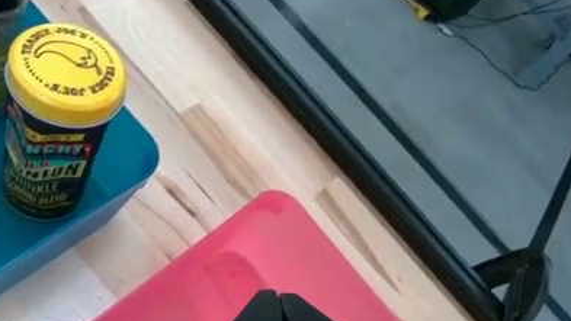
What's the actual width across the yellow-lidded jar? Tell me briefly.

Best guess: 4.6 centimetres.

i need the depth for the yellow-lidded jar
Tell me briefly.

19.8 centimetres, roughly.

